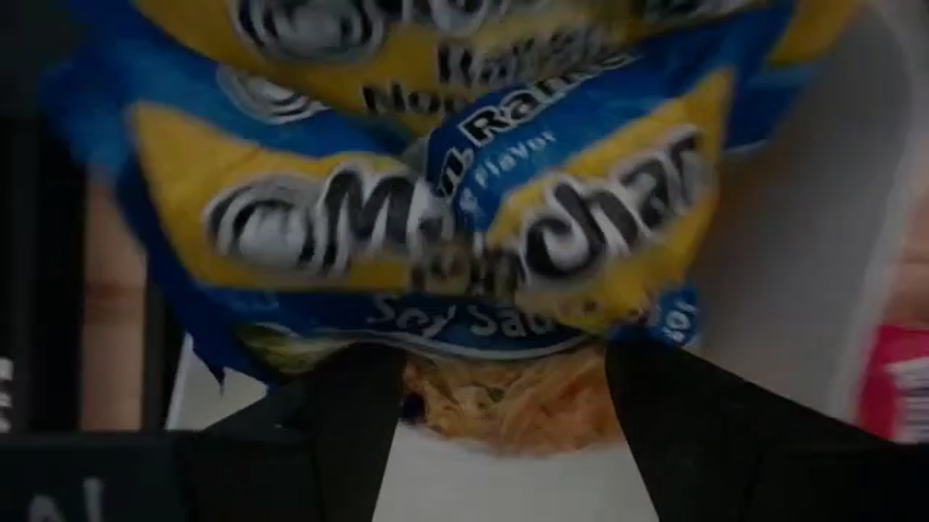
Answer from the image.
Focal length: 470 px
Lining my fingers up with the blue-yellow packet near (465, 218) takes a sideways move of 1.0 cm to the left.
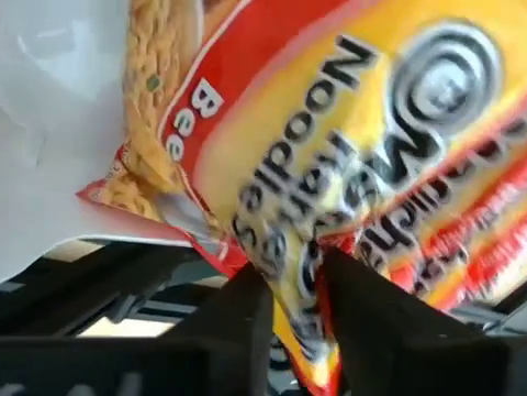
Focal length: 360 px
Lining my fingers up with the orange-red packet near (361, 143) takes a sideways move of 1.1 cm to the right.
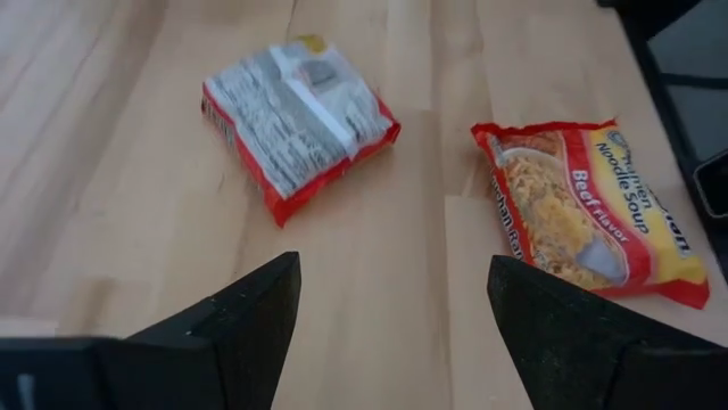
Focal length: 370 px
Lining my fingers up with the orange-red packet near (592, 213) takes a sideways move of 12.8 cm to the right.
